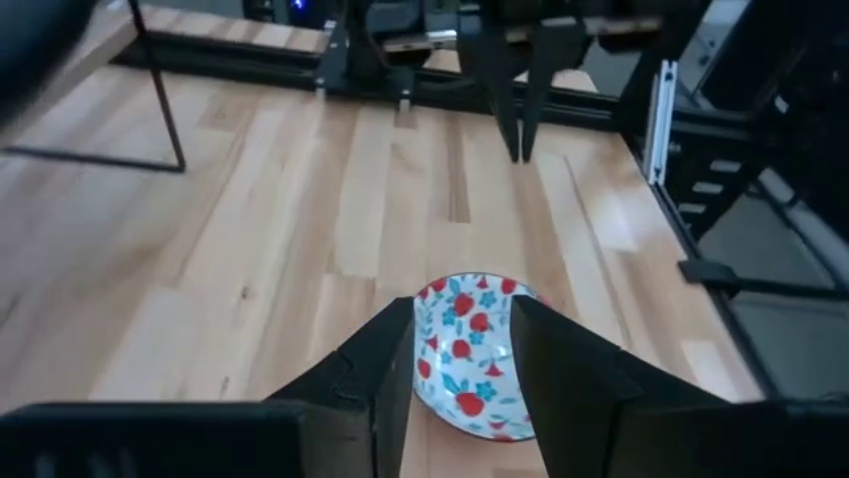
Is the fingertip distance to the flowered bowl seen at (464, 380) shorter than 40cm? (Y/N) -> Y
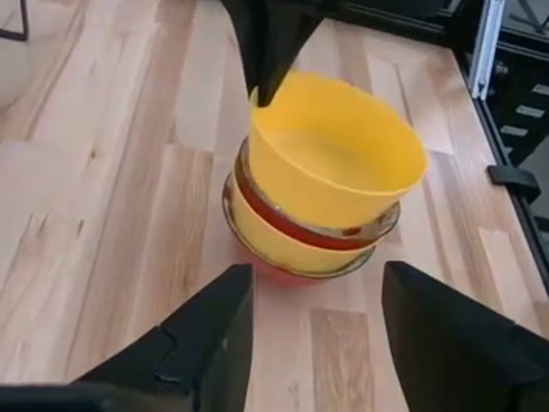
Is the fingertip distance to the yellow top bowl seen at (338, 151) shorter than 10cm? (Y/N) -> N
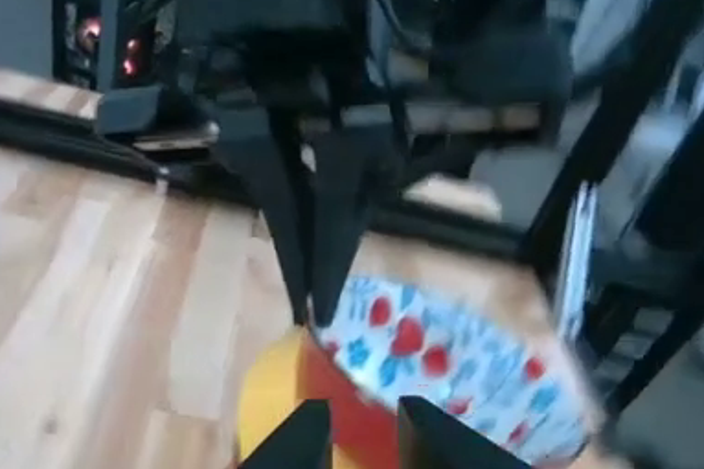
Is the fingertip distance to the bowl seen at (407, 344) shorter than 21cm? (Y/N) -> Y
